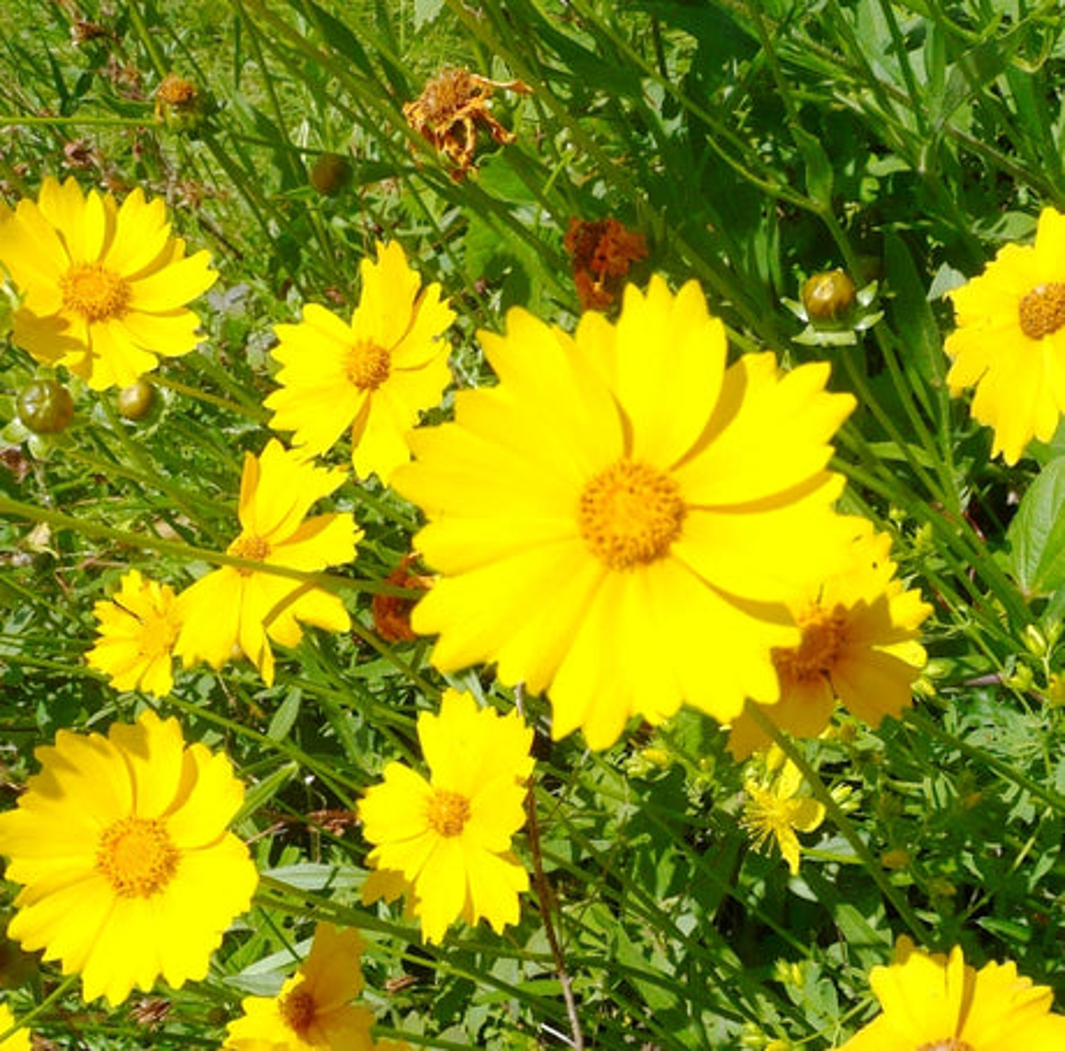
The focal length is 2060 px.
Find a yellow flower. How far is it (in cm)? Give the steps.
Position in the image: (626, 515)
Edges: (454, 667), (769, 357)
Size in the image = √((769 − 454)² + (667 − 357)²) = 442 px
Physical size ≈ 5.5 cm
Depth = focal length × physical size ÷ size in the image = 2060 × 5.5 ÷ 442 = 25.6 cm
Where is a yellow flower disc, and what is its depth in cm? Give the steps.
Position in the image: (630, 515)
Edges: (593, 554), (667, 475)
Size in the image = √((667 − 593)² + (554 − 475)²) = 108 px
Physical size ≈ 1.4 cm
Depth = focal length × physical size ÷ size in the image = 2060 × 1.4 ÷ 108 = 26.7 cm
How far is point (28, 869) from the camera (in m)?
0.348
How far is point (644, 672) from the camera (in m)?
0.252
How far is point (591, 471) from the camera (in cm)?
26.1
